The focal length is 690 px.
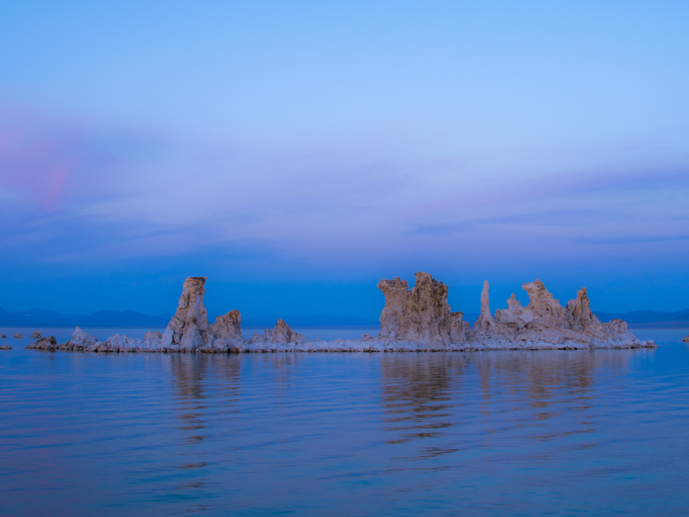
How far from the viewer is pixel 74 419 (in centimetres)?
1698

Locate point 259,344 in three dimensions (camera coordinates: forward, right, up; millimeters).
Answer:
(59881, -7338, -7426)

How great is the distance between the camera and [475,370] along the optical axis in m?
34.7

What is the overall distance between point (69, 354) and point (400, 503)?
167ft

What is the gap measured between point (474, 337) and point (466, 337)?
33.7 inches

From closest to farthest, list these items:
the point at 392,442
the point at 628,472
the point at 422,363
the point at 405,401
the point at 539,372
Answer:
1. the point at 628,472
2. the point at 392,442
3. the point at 405,401
4. the point at 539,372
5. the point at 422,363

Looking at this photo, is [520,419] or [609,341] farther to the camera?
[609,341]

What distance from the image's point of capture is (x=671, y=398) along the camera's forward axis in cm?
2231

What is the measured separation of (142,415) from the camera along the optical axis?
698 inches

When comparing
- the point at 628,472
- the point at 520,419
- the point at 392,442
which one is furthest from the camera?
the point at 520,419

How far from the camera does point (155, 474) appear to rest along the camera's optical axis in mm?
10695

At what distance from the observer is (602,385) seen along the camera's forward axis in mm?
26376

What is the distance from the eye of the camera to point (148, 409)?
18.9m

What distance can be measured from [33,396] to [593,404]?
17.6m

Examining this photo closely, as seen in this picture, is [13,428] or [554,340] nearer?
[13,428]

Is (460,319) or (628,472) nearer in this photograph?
(628,472)

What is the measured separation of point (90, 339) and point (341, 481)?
56.4 metres

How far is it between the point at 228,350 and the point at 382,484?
154 ft

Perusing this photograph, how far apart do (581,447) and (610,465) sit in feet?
5.02

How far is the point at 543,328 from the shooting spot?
68696 mm

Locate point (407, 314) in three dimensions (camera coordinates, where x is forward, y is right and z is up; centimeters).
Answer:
(6370, 578, -515)

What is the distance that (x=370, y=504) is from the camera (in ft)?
29.6

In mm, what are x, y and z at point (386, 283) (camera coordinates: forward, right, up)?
(64601, 3865, -2311)
